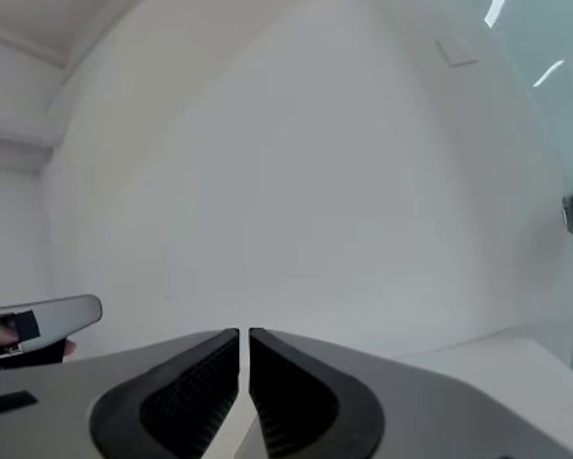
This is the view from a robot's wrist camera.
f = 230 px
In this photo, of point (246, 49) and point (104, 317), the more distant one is point (104, 317).
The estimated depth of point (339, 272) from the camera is 55.7 centimeters.
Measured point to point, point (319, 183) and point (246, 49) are 48.7 centimeters apart.
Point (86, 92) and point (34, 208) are 91.7 centimeters apart.
